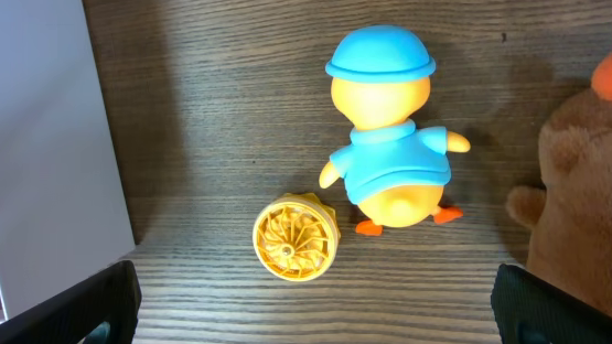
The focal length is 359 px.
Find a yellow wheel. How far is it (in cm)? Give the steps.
Location: (294, 240)
Opposite edges: (296, 194), (296, 281)
Apparent size = 281 − 194 = 87 px
Physical size ≈ 5.2 cm
Distance = focal length × physical size ÷ apparent size = 359 × 5.2 ÷ 87 = 21.5 cm
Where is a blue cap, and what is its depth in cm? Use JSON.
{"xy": [382, 53], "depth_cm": 16.4}
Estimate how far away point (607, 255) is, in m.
0.139
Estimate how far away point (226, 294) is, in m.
0.251
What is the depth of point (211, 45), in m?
0.227
